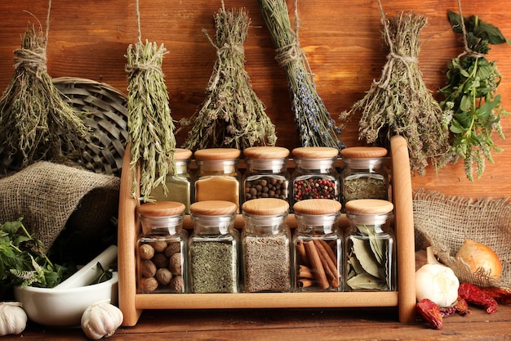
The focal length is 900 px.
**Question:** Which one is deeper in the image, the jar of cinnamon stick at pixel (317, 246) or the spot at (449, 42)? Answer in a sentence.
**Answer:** Of the spot at (449, 42) and the jar of cinnamon stick at pixel (317, 246), the one with the larger depth is the spot at (449, 42).

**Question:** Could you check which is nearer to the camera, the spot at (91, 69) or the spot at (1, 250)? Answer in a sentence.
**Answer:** Looking at the spot at (91, 69) and the spot at (1, 250), the camera sits closer to the spot at (1, 250).

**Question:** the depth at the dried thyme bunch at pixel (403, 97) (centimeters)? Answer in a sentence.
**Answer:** Seen from the camera, the dried thyme bunch at pixel (403, 97) lies at a depth of 97.7 cm.

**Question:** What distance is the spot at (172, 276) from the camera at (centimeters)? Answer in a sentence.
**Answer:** The estimated depth of the spot at (172, 276) from the camera is 91.6 cm.

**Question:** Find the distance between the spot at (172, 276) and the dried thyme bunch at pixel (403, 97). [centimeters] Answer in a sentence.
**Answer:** A straight line from the spot at (172, 276) to the dried thyme bunch at pixel (403, 97) would be 31.6 cm long.

